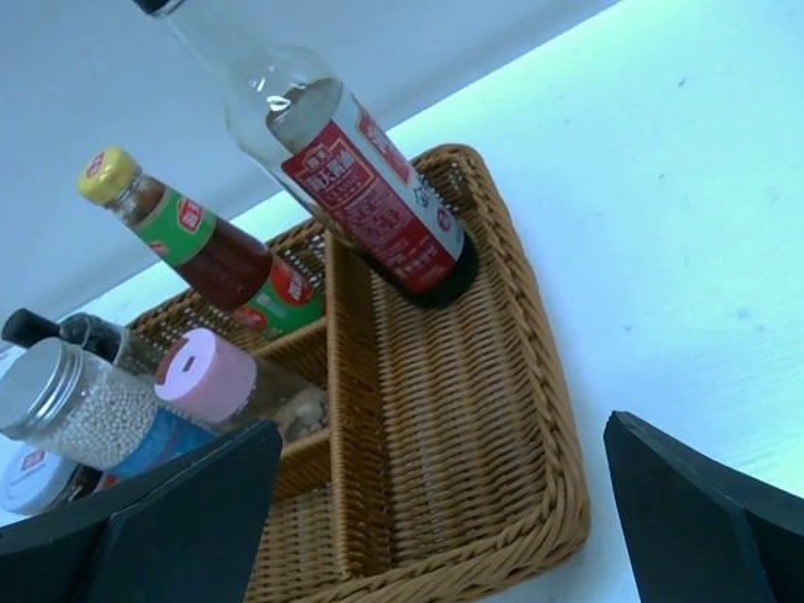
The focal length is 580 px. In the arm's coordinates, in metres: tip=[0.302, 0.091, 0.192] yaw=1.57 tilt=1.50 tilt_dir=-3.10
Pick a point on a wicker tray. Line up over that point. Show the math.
Wicker tray: pixel (439, 494)
Where the gripper would land: (621, 576)
Gap right in the picture ≈ -0.094 m
Gap up in the picture ≈ 0.055 m
Picture right, in the arm's axes = (cos(yaw), sin(yaw)) = (cos(1.57), sin(1.57)) = (0.001, 1.000)
Picture up, in the arm's axes = (-sin(yaw), cos(yaw)) = (-1.000, 0.001)
Move = gap right × picture right + gap up × picture up = -0.094 × (0.001, 1.000) + 0.055 × (-1.000, 0.001) = (-0.055, -0.094) m
Target = tip + move = (0.302, 0.091) + (-0.055, -0.094) = (0.247, -0.003) m
Distance to move = √((-0.055)² + (-0.094)²) = 0.109 m
Lined up before moving (within 0.02 m)? 0.109 ≥ 0.02, so no
